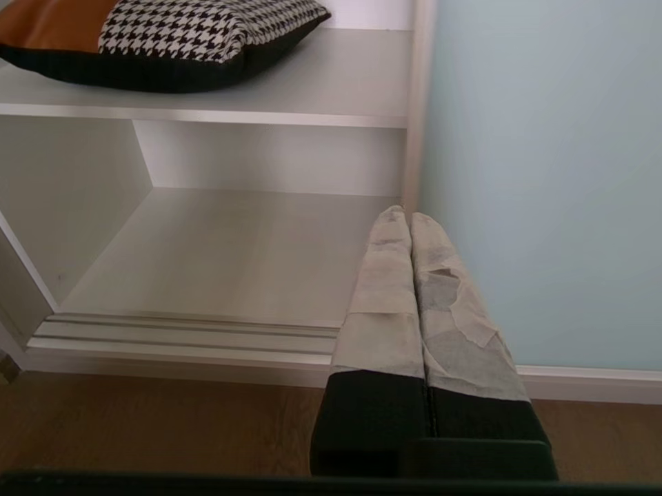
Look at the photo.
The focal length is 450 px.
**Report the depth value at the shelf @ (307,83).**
67.7cm

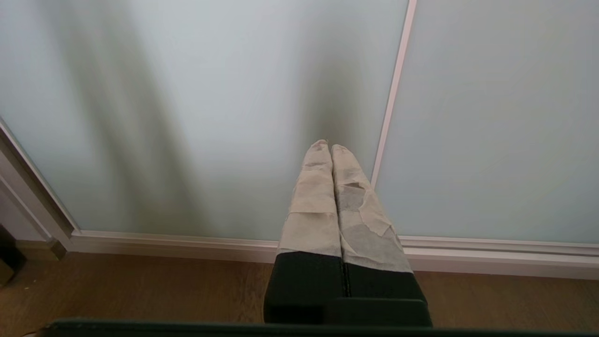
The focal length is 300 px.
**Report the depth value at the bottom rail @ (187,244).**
82.6cm

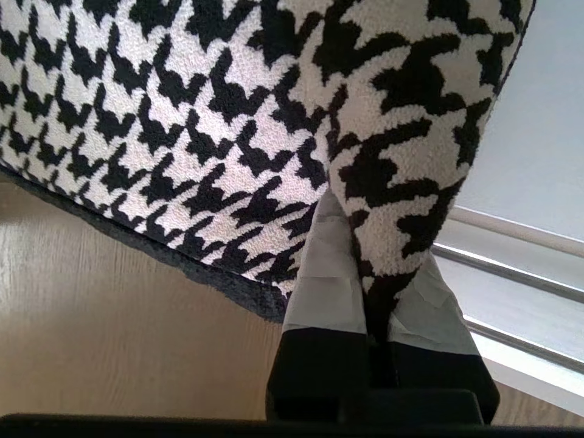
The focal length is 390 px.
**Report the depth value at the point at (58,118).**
20.8cm

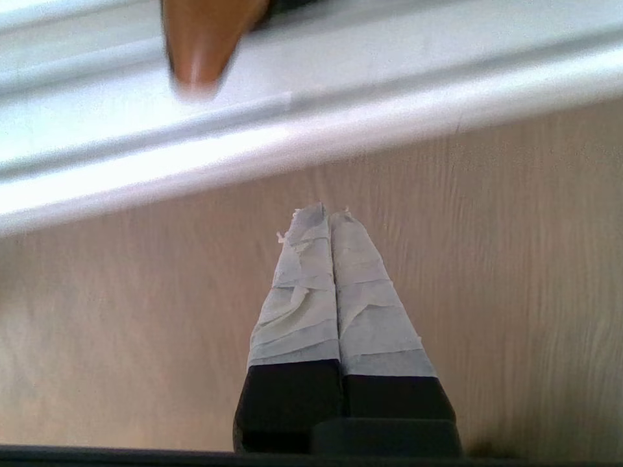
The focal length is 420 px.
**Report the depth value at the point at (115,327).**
32.4cm

